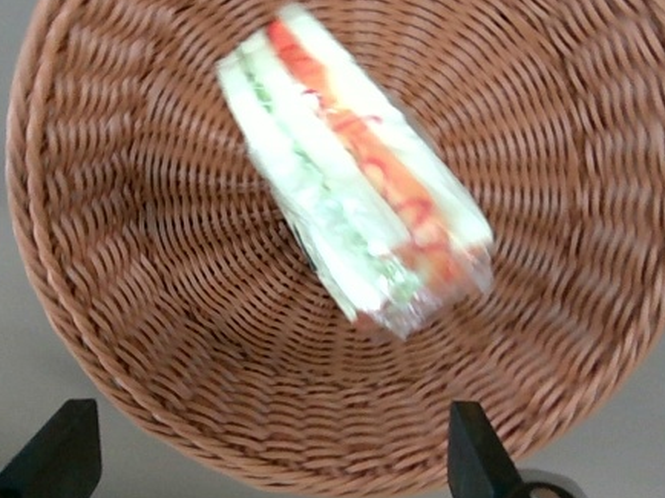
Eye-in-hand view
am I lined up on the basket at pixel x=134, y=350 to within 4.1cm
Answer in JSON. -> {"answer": false}
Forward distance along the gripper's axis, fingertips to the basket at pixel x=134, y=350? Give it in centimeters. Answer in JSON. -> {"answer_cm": 10.5}
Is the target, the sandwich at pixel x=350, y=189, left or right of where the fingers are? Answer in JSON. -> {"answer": "right"}
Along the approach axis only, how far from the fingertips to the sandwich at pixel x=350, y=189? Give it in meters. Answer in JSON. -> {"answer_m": 0.038}
